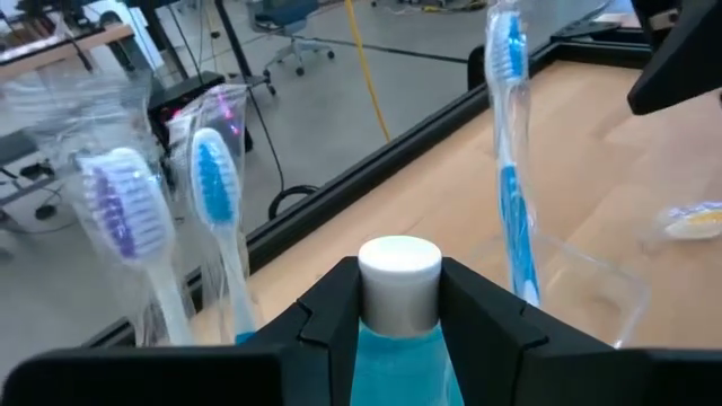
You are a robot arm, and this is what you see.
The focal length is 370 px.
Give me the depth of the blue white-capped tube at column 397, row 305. The depth is 3.8 inches.
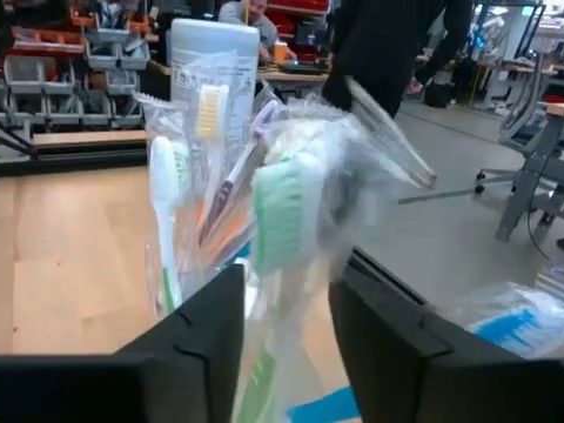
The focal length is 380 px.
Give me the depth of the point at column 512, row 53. The depth is 195.9 inches.
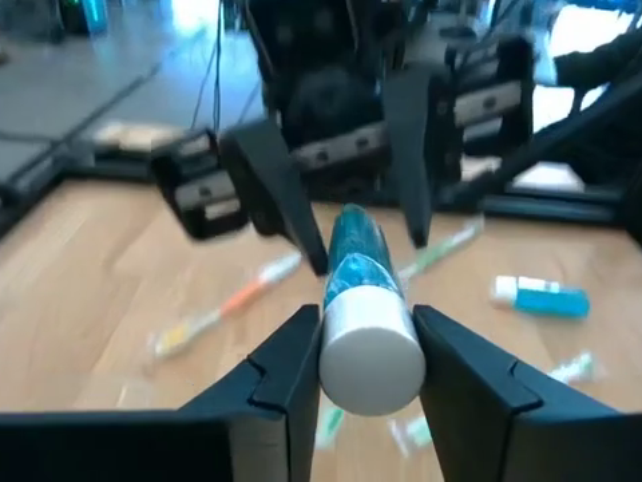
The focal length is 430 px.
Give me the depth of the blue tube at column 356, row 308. The depth is 3.5 inches.
